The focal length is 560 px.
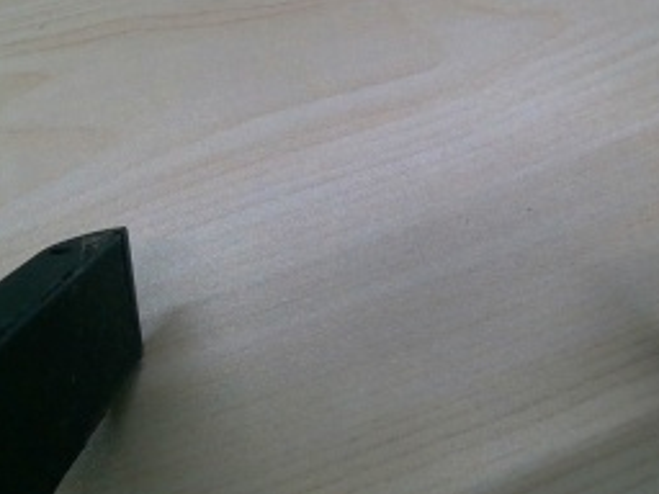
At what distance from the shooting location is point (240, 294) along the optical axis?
0.103 meters

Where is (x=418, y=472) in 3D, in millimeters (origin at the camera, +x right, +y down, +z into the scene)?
(14, 36, 89)

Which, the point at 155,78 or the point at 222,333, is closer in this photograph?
the point at 222,333

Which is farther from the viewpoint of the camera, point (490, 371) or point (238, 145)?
point (238, 145)

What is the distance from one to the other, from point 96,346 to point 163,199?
42 mm

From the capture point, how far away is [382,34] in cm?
12.7

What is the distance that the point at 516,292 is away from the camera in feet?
0.328

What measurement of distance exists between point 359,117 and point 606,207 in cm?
5.3

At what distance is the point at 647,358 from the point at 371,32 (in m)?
0.089

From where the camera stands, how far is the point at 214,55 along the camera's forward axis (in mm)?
126

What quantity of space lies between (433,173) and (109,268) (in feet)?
0.207

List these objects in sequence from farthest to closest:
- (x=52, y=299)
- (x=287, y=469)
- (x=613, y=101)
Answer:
(x=613, y=101)
(x=287, y=469)
(x=52, y=299)

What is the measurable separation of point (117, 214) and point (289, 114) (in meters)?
0.040

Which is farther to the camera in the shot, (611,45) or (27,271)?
(611,45)

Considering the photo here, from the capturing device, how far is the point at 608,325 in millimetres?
96

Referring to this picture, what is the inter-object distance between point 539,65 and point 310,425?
3.57 inches

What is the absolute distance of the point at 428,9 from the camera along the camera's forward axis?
0.129 metres

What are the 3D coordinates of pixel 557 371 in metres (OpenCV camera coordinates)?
(0.039, 0.021, 0.094)

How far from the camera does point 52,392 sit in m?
0.068

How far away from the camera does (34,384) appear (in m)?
0.065

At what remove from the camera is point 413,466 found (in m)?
0.089

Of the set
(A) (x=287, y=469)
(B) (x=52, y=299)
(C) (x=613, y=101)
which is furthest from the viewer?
(C) (x=613, y=101)

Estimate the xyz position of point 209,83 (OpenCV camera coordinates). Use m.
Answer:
(-0.026, -0.036, 0.123)
